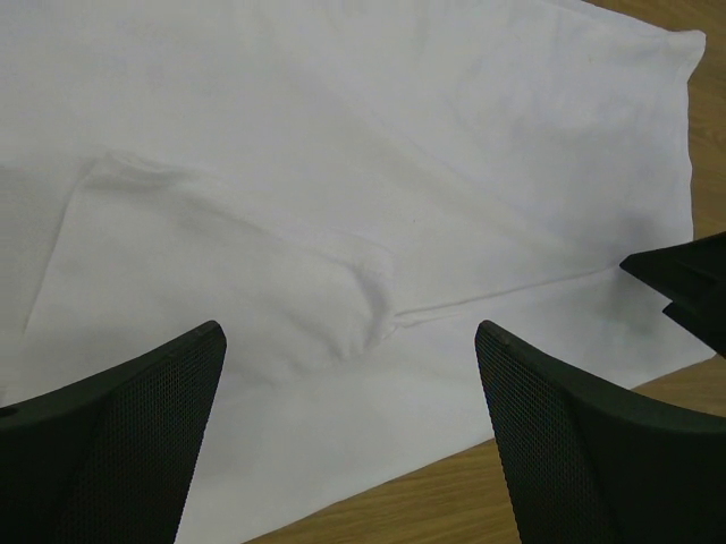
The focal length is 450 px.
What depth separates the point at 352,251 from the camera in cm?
26.0

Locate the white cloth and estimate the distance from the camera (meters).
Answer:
(340, 170), 0.257 meters

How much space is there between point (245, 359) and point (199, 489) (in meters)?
0.068

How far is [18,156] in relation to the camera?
185 mm

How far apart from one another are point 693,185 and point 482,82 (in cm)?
28.5

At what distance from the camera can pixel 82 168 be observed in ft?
0.644

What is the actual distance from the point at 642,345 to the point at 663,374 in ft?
0.150

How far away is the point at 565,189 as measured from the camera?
1.143 feet

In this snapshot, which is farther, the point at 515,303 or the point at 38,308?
the point at 515,303

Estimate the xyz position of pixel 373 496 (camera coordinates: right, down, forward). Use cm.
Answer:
(0.5, 13.4, 27.0)

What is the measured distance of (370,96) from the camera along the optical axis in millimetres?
266

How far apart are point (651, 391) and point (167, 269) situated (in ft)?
1.394

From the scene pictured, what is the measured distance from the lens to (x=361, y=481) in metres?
0.263

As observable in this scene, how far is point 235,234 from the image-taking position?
22.9 centimetres

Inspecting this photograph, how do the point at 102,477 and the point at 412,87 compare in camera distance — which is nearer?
the point at 102,477

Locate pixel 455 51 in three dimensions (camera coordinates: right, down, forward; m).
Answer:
(0.060, -0.152, 0.296)

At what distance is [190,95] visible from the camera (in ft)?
0.716
